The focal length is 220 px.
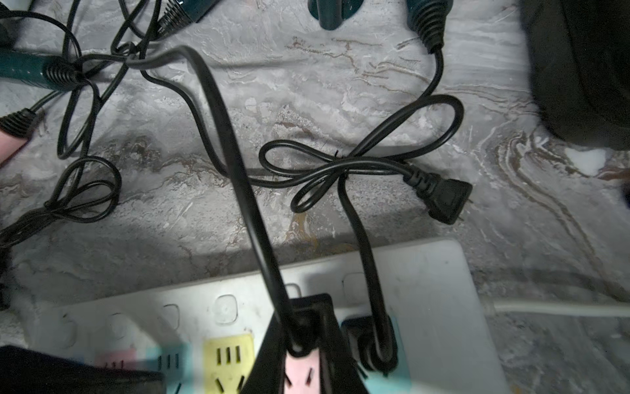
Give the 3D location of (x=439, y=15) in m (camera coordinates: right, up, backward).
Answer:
(0.099, 0.122, -0.162)

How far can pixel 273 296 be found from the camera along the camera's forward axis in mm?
73

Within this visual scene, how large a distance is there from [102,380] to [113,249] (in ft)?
0.438

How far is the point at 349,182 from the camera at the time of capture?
0.568ft

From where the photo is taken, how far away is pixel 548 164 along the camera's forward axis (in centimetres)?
14.9

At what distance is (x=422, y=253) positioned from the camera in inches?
4.88

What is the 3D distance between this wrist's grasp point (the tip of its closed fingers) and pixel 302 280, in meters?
0.040

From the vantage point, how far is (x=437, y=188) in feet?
0.440

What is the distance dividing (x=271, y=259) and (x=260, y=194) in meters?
0.120

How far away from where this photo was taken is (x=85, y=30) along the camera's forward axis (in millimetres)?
286

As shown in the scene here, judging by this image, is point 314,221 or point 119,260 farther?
point 119,260

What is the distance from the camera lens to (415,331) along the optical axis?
0.117 meters

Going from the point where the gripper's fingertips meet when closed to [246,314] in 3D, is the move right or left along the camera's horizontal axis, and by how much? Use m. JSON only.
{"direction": "left", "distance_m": 0.037}

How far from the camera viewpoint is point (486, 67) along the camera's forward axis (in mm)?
172

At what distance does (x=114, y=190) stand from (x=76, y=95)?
0.148 m

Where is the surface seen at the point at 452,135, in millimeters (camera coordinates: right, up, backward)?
(104, 38, -155)

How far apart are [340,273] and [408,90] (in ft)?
0.483

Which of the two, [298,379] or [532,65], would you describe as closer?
[298,379]

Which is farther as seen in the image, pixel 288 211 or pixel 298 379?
pixel 288 211

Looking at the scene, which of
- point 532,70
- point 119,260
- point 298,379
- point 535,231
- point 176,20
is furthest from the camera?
point 176,20

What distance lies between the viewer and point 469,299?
116mm

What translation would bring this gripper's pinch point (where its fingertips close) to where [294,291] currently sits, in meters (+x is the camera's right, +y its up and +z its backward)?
(-0.007, -0.005, -0.040)

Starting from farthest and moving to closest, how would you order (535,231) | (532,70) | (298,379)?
(532,70)
(535,231)
(298,379)

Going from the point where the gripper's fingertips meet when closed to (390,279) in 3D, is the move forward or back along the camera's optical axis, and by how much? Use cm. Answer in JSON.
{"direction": "forward", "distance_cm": 2.9}

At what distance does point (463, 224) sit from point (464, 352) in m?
0.073

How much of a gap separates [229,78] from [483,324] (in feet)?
0.859

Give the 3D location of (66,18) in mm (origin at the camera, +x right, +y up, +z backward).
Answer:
(-327, 223, -301)
